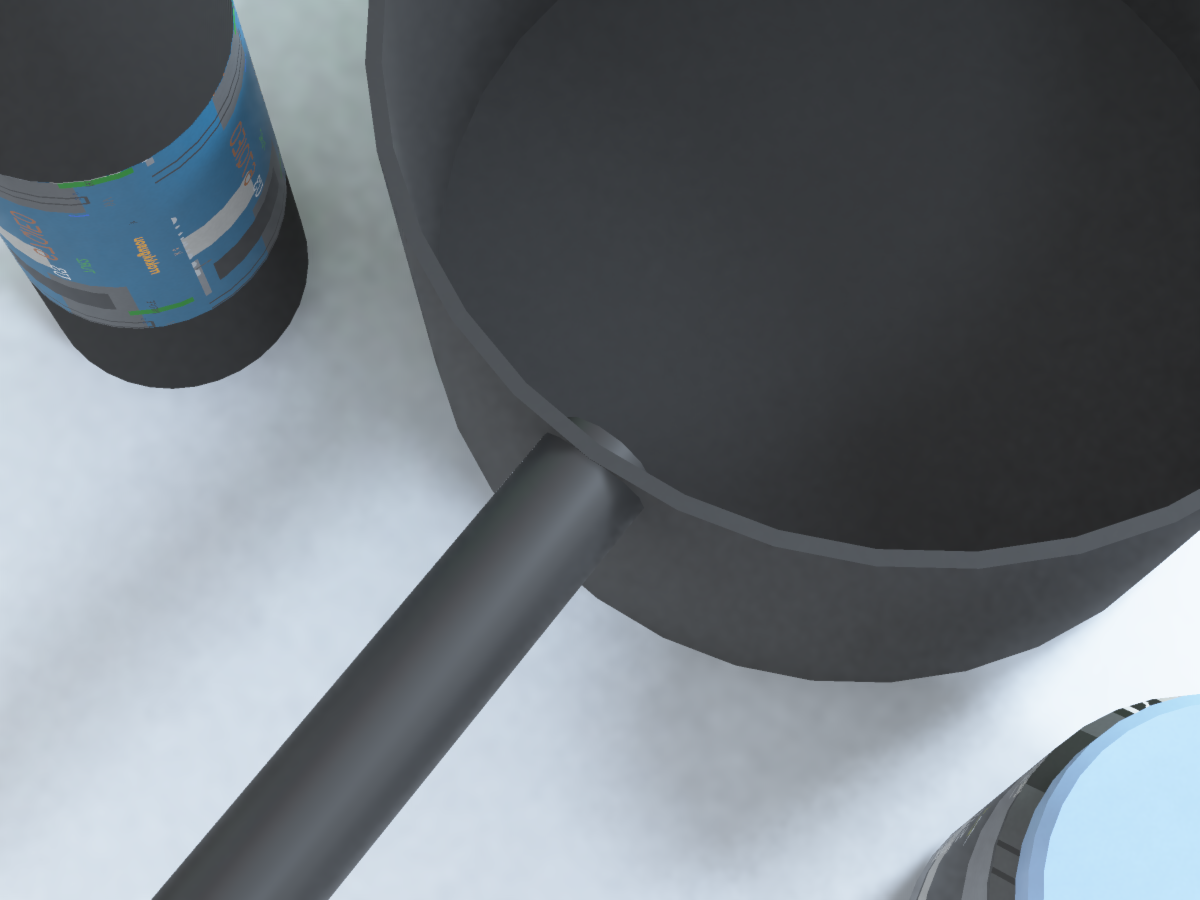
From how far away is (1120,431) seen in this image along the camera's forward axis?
504 mm

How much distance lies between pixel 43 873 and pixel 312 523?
9.4cm

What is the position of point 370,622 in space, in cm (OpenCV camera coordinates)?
(-5.0, 3.8, 49.4)

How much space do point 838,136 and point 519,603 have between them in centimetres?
19.2

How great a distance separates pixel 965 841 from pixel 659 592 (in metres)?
0.08

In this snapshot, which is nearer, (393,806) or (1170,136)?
(393,806)

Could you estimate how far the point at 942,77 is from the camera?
52.9 centimetres

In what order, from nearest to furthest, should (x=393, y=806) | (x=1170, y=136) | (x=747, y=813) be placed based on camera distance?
(x=393, y=806) < (x=747, y=813) < (x=1170, y=136)

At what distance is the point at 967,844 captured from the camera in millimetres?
408

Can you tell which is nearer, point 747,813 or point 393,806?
point 393,806

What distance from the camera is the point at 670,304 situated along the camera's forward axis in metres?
0.51

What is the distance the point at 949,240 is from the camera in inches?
20.36

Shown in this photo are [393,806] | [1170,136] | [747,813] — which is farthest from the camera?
[1170,136]

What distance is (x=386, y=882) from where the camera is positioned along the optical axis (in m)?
0.48

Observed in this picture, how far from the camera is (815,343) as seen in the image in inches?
20.06

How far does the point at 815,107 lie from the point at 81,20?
0.21 meters

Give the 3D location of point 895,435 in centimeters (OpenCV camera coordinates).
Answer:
(6.6, -0.3, 50.3)

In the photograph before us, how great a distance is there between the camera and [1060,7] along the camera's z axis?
534mm

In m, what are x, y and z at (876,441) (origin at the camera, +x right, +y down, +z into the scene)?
(0.062, -0.002, 0.503)

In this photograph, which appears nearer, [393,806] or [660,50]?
[393,806]

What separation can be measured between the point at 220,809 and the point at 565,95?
0.594 ft

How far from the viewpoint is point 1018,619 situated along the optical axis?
437 millimetres

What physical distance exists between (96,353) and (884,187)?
182 millimetres
